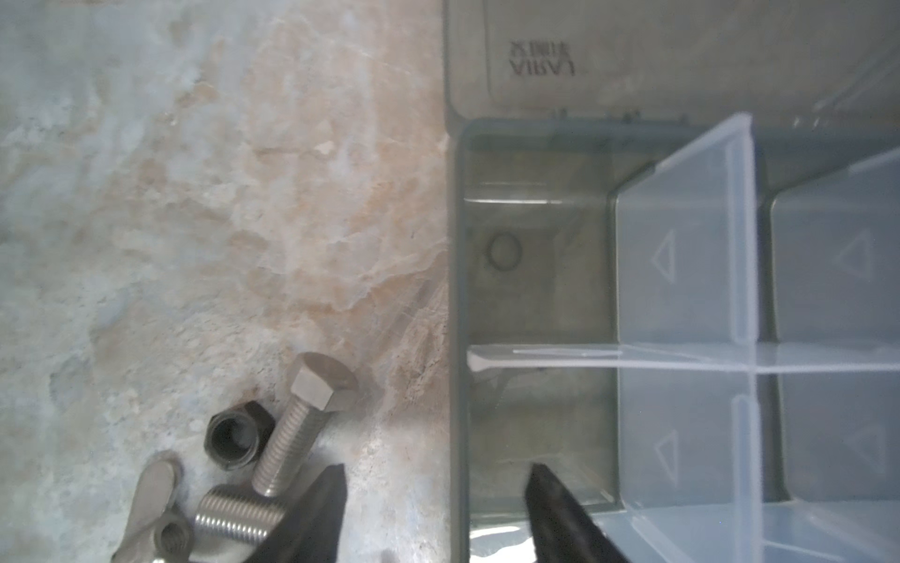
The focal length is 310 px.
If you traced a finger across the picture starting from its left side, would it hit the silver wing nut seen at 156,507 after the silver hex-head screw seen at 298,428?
no
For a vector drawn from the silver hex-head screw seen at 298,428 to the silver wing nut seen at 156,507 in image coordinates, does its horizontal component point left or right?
left
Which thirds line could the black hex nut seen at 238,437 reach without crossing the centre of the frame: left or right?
left
